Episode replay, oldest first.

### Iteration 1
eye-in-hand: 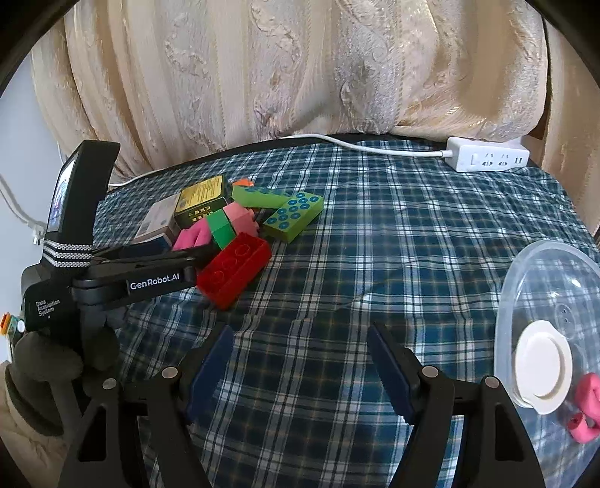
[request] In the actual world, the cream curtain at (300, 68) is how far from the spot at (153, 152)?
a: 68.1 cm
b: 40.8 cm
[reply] b
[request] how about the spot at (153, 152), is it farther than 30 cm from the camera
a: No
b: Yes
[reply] b
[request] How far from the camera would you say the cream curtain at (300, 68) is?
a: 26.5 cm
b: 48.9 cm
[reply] a

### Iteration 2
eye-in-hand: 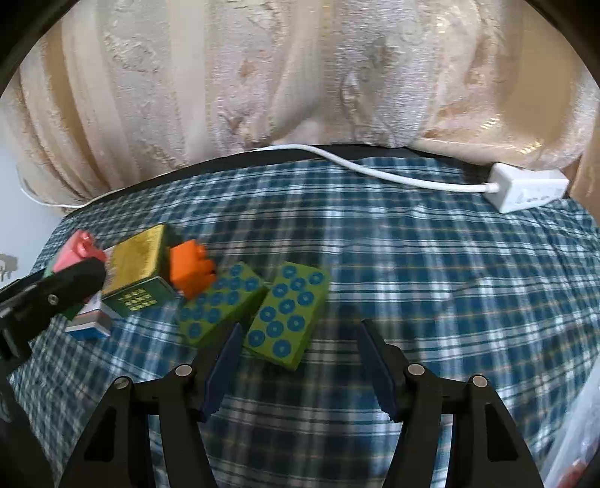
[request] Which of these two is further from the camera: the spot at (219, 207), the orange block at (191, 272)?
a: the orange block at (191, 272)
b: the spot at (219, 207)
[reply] b
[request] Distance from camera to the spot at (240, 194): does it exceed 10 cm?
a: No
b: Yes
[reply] b
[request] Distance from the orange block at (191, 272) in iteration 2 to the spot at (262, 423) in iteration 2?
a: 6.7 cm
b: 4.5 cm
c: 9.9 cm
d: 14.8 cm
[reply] c
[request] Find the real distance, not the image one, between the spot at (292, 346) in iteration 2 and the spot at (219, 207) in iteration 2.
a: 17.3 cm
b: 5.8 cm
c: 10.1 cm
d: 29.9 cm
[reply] a
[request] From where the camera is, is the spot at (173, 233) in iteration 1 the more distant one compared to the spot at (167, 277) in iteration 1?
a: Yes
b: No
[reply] a
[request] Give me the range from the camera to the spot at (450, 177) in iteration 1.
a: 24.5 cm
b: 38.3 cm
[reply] a
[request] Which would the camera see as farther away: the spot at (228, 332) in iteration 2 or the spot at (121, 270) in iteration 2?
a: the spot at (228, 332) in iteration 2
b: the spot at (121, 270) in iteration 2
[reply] b
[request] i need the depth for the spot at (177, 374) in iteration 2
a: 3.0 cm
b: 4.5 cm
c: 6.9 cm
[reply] c
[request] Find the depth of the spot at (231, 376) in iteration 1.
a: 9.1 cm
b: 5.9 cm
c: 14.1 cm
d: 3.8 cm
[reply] c
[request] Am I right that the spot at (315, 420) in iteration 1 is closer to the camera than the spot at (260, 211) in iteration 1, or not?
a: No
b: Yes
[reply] b
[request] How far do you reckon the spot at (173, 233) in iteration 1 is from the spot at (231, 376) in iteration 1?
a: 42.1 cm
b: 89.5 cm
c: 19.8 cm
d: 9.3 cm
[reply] c
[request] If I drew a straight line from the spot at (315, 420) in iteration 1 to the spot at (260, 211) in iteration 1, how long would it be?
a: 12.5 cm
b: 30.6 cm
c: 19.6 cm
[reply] c
